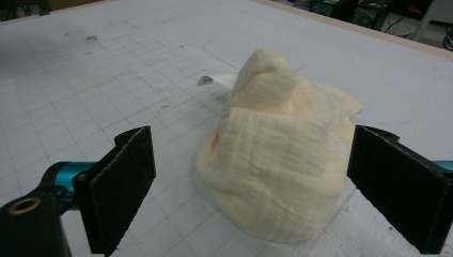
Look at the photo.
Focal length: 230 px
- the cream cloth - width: 88 mm
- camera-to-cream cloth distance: 138 mm
